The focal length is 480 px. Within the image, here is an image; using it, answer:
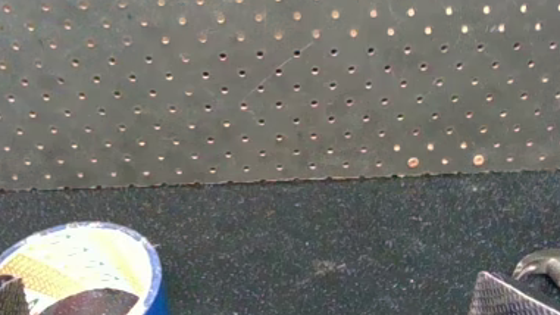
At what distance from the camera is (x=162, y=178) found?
37.1 cm

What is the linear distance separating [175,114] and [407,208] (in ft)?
0.591

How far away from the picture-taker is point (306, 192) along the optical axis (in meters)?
0.369

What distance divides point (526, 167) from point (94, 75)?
33.2 cm

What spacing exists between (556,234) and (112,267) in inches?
11.21

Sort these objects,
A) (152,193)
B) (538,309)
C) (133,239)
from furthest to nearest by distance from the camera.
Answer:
(152,193) → (133,239) → (538,309)

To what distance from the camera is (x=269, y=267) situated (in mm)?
305

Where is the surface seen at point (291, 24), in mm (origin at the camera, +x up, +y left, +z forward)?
(89, -7, 317)

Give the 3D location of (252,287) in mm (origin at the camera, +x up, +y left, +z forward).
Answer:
(-78, 17, 291)

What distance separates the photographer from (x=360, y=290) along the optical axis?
11.43 inches

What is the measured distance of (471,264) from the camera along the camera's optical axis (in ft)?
1.014

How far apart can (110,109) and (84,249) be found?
11.3 centimetres

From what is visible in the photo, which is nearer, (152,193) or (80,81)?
(80,81)

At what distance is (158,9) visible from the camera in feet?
1.005

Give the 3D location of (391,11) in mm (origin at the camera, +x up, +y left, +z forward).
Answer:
(96, -73, 317)

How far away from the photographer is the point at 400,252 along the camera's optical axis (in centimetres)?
31.7

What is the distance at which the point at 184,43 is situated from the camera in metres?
0.319

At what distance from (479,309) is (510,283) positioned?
1.1 centimetres

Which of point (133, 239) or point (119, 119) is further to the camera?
point (119, 119)

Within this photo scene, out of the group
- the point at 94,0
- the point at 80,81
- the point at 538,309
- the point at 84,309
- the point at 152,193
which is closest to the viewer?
the point at 538,309

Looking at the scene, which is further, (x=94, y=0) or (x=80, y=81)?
(x=80, y=81)

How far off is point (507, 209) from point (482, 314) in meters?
0.280

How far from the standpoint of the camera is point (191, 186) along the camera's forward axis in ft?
1.228
